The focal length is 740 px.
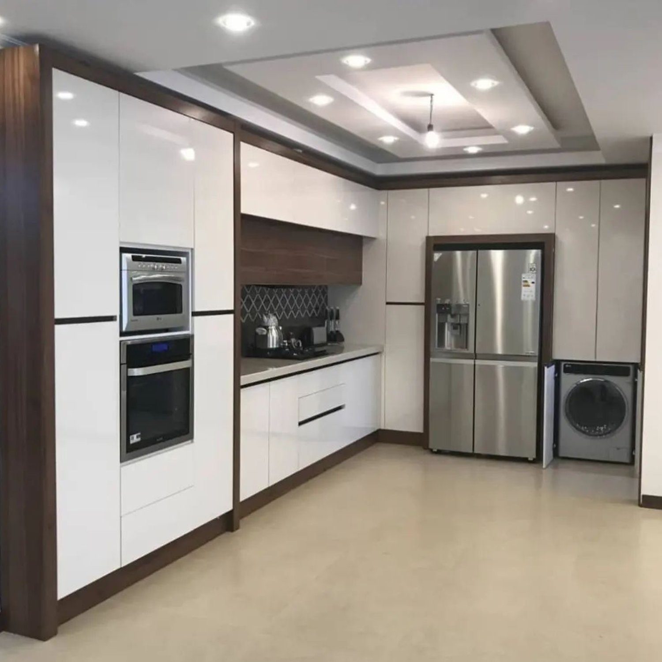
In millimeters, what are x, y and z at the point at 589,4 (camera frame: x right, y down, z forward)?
(854, -1078, 2430)

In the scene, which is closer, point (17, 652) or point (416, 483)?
point (17, 652)

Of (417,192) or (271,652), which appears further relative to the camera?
(417,192)

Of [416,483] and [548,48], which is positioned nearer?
[548,48]

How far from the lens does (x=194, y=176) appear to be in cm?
369

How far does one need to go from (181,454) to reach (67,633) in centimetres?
99

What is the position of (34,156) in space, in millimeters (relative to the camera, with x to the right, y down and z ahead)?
(-1116, -657, 2770)

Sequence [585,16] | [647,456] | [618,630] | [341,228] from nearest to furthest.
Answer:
[585,16], [618,630], [647,456], [341,228]

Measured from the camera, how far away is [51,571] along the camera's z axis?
287 cm

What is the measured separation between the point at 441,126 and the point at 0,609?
3985 mm

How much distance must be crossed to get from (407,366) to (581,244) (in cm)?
175

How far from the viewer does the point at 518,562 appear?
12.4 ft

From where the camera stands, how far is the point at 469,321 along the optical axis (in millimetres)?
5957

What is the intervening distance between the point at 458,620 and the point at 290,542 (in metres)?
1.19

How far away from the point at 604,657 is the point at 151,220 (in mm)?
2624

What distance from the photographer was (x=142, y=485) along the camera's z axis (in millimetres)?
3391

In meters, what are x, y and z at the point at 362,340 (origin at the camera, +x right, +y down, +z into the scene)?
(0.28, 0.08, 6.56)

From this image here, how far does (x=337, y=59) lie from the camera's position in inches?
135

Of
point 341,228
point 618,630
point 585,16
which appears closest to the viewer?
point 585,16

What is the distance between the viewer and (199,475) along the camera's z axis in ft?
12.5

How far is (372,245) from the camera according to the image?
6.46 metres

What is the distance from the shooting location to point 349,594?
3.36 m

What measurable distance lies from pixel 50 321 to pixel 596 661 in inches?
95.8
